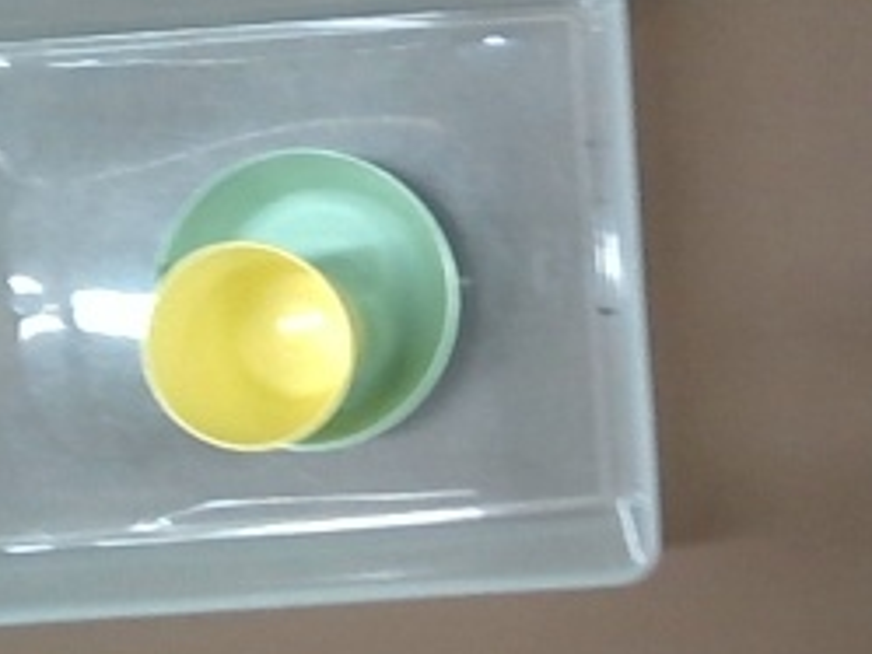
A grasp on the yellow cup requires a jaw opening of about eight centimetres.
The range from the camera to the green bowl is fifty-eight centimetres.
